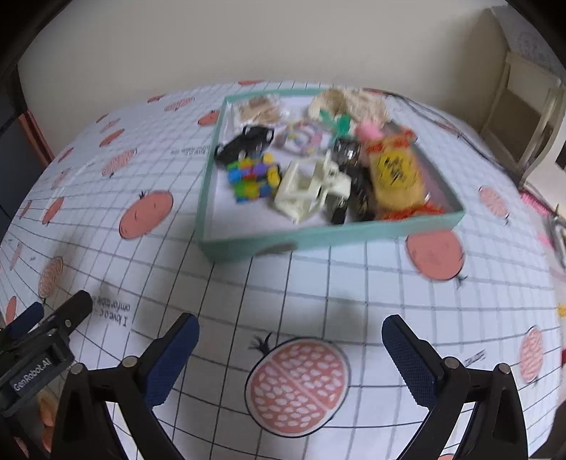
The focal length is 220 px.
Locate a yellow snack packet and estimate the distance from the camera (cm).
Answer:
(396, 173), 14.9 cm

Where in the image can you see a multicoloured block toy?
[254, 179]

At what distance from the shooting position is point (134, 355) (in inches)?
4.73

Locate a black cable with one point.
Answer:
(462, 136)

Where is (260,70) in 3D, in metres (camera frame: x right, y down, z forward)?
(-0.061, -0.426, 0.475)

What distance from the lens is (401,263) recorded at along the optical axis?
0.159 meters

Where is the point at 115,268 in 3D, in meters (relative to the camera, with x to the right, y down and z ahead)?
(-0.162, 0.032, 0.166)

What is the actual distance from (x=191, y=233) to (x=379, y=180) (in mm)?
163

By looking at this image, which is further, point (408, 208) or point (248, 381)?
point (408, 208)

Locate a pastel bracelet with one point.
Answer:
(303,137)

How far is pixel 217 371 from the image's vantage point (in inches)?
4.63

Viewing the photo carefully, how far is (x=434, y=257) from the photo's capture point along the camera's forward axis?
0.161m

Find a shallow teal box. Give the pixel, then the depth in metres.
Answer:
[321, 238], 0.154 metres

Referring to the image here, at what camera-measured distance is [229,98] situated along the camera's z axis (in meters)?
0.313

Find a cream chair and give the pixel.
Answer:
[529,116]

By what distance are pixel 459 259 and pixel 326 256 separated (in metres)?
0.134

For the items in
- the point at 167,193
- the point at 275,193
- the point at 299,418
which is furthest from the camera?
the point at 167,193

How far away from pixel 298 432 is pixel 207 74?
0.731m

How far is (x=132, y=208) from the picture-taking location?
0.212m

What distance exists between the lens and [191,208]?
0.203 m

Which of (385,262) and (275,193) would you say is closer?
(385,262)

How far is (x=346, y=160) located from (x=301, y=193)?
6.2 cm

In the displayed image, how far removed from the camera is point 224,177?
0.222 meters
